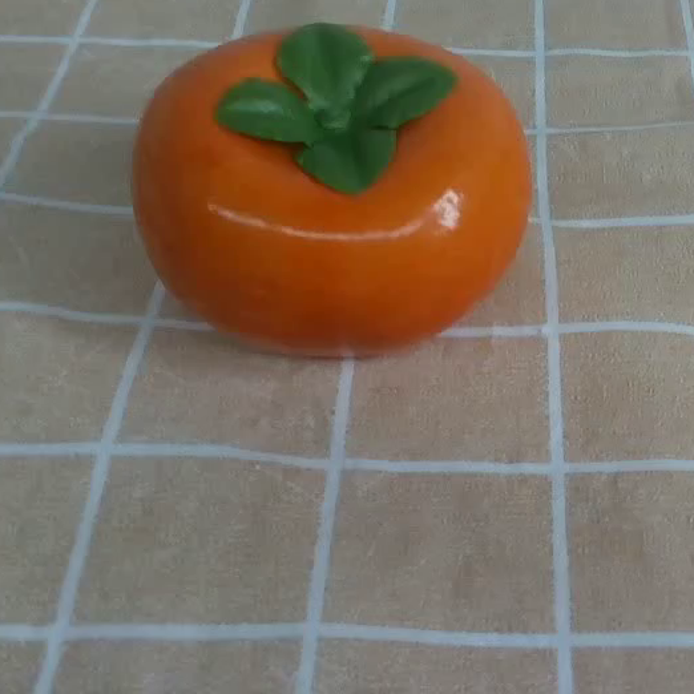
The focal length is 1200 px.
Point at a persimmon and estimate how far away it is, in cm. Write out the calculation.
Position in the image: (334, 204)
Edges: (133, 188), (531, 188)
Apparent size = 531 - 133 = 398 px
Physical size ~ 8.6 cm
Depth = focal length * physical size / apparent size = 1200 * 8.6 / 398 = 25.9 cm
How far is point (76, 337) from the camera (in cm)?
28.4
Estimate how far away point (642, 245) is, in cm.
31.1
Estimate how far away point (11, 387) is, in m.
0.273
